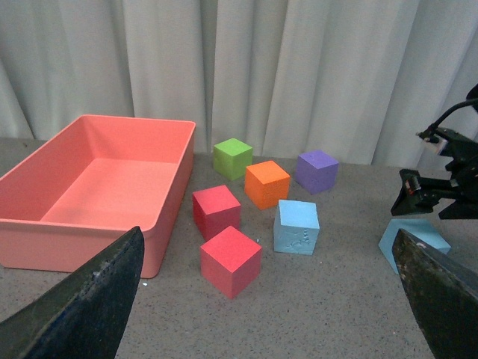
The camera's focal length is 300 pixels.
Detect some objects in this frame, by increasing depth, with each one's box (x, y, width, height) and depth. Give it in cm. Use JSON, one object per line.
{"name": "red cube", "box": [200, 227, 62, 72], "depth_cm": 37.5}
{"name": "light blue cube", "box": [273, 200, 47, 55], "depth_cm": 43.6}
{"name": "red cube", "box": [193, 185, 48, 56], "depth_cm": 45.7}
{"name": "orange cube", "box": [245, 161, 46, 48], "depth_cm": 52.1}
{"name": "purple cube", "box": [295, 150, 43, 44], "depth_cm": 57.6}
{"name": "green cube", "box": [214, 138, 38, 42], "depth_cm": 60.4}
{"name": "pink plastic bin", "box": [0, 115, 195, 163], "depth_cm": 60.9}

